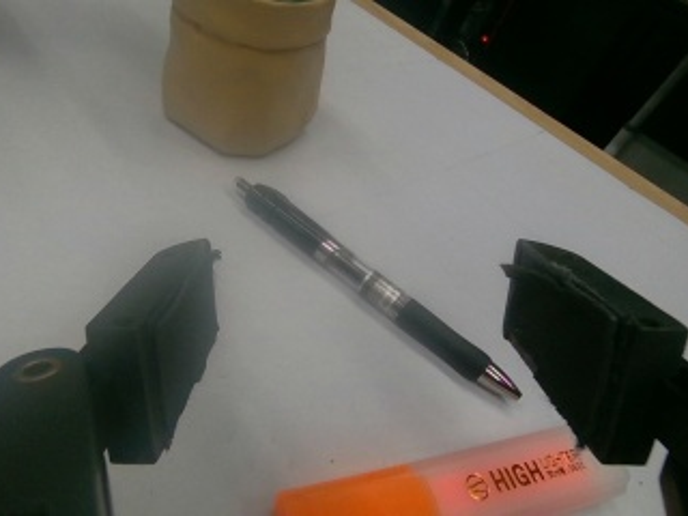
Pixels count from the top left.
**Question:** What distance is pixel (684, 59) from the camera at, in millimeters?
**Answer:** Around 1307 millimeters.

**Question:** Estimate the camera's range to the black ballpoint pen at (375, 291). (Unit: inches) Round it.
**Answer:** Around 8 inches.

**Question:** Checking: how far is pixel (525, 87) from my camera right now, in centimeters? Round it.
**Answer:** Around 172 centimeters.

